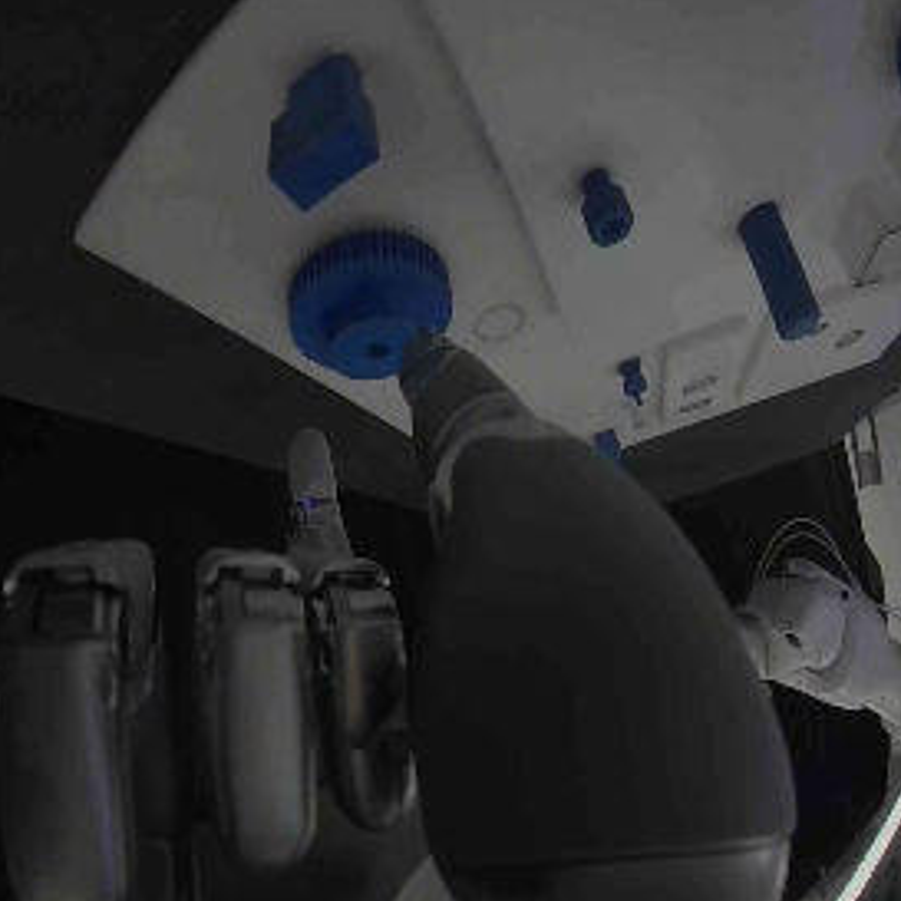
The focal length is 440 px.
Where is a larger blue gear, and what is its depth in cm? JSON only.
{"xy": [354, 305], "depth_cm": 13.9}
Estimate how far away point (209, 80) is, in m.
0.08
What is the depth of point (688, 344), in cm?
21.7
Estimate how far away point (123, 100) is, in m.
0.08
